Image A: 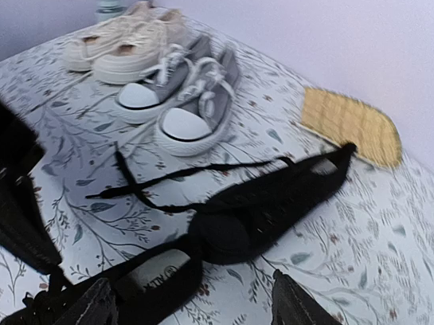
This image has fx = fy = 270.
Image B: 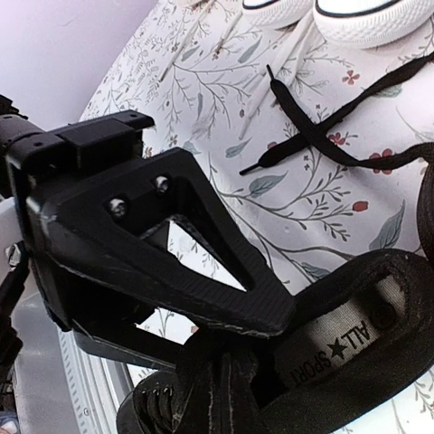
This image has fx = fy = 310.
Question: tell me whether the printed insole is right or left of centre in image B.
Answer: right

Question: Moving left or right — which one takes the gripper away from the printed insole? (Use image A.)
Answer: right

